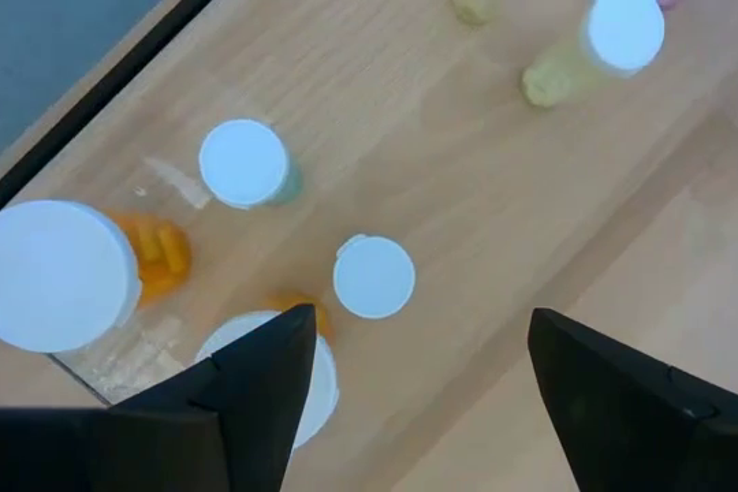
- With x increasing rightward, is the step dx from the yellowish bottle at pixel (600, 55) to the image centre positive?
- No.
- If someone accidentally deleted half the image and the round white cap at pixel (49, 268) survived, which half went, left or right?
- Right.
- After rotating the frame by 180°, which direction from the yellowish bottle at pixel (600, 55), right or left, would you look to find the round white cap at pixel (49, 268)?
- Right.
